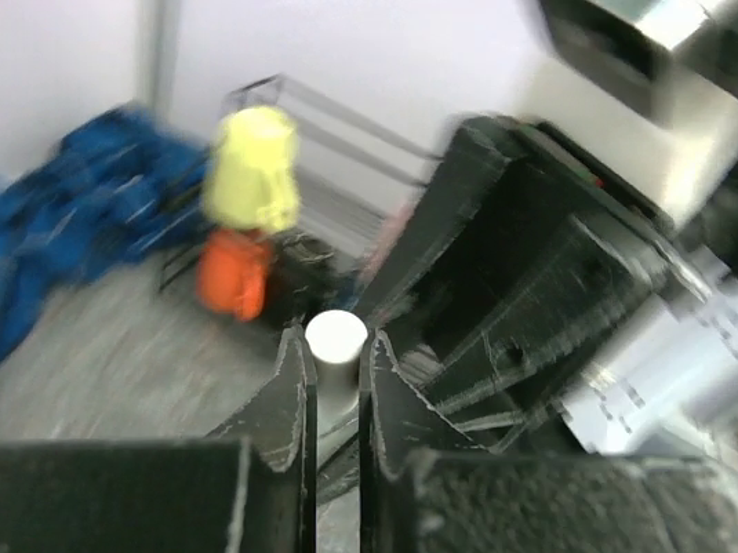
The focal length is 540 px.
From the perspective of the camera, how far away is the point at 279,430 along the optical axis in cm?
8.1

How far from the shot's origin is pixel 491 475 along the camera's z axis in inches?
1.33

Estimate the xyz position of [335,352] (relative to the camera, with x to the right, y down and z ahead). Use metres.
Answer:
(-0.008, 0.018, 0.130)

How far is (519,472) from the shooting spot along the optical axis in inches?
1.31

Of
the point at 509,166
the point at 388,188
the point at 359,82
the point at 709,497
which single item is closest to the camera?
the point at 709,497

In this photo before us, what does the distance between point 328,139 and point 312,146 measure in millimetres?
32

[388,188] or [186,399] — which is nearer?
[186,399]

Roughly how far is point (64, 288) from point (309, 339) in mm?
601

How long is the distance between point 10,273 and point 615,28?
61.4 cm

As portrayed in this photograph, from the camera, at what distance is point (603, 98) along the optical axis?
14.4 cm

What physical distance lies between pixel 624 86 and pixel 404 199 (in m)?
0.711

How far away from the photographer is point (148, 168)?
0.718 meters

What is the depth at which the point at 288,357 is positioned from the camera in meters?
0.119

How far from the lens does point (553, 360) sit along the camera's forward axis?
155mm

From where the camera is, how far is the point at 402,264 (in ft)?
0.556

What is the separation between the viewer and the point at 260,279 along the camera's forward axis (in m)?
0.624

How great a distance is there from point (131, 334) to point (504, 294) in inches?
21.67

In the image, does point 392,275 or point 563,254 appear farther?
point 392,275

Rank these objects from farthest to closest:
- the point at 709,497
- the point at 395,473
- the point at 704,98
1. the point at 704,98
2. the point at 395,473
3. the point at 709,497

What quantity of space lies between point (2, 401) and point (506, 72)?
680 mm

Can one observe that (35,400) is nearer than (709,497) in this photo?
No

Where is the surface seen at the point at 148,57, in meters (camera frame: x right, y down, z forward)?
(-0.352, -0.350, 0.843)

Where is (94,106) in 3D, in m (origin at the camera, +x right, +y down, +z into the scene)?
(-0.422, -0.261, 0.809)
